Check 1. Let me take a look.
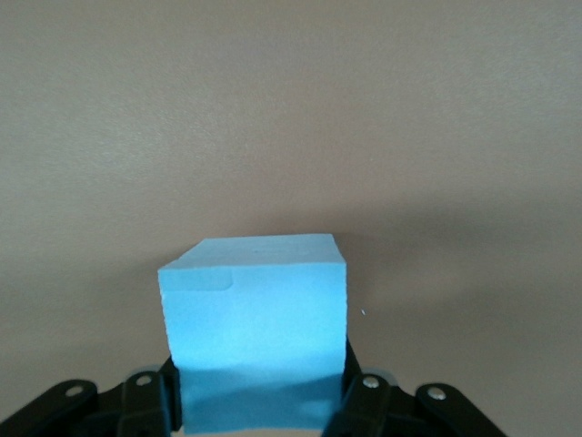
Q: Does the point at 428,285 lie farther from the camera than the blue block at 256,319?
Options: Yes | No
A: Yes
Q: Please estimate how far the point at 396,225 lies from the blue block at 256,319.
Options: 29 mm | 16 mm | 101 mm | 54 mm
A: 101 mm
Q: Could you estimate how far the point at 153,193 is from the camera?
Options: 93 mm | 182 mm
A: 182 mm
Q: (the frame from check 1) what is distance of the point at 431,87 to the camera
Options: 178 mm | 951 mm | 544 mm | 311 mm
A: 178 mm
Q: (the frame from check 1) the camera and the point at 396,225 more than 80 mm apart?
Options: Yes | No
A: Yes
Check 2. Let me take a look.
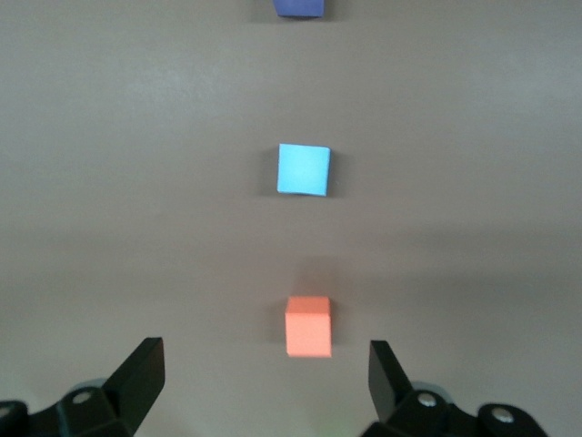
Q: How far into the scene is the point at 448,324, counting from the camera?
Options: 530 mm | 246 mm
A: 530 mm
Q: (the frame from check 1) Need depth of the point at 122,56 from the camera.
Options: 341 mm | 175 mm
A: 175 mm
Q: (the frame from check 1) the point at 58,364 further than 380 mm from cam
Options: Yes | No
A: No
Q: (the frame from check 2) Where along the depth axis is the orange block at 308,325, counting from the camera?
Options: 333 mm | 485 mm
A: 485 mm
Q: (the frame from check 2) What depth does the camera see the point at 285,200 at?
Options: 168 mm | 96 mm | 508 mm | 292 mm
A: 508 mm
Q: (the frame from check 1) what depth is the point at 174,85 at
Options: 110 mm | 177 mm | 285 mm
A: 177 mm
